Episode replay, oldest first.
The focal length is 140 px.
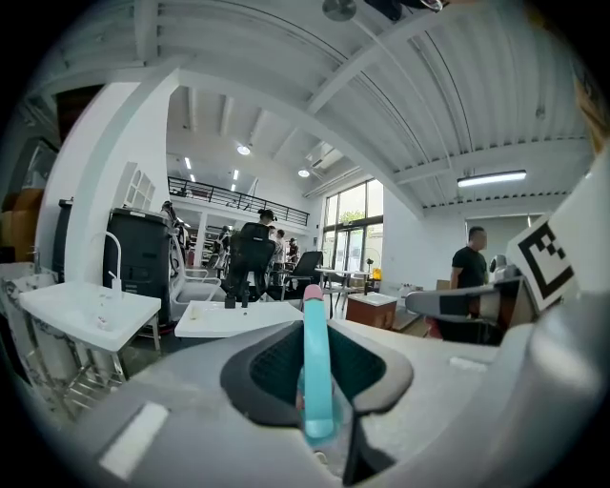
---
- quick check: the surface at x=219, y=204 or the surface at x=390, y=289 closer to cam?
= surface at x=390, y=289
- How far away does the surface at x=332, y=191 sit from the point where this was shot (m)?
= 6.09
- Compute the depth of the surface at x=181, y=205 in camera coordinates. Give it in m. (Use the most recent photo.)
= 4.52
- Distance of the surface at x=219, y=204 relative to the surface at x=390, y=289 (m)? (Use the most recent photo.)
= 6.95
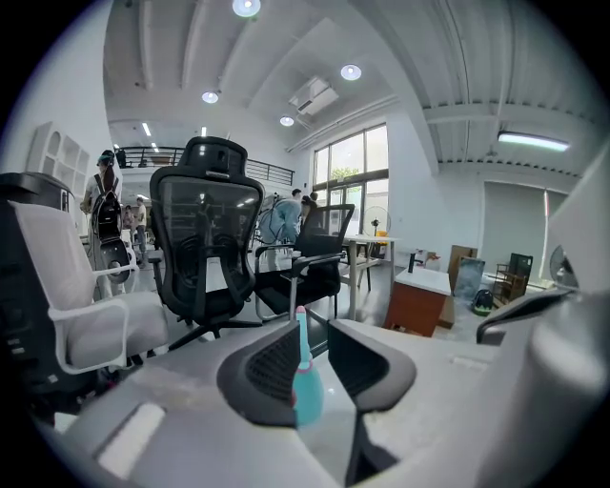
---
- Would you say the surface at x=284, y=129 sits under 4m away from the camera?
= Nope.
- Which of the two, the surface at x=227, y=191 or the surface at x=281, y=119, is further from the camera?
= surface at x=281, y=119
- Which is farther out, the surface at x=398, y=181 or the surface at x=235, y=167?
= surface at x=398, y=181
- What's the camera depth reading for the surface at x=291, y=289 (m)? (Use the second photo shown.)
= 0.62
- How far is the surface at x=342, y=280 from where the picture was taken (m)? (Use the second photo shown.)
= 1.02
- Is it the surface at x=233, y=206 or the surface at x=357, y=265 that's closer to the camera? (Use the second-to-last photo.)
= surface at x=357, y=265
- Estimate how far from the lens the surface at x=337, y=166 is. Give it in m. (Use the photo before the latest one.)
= 5.42
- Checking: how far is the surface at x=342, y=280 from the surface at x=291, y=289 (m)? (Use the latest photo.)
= 0.51
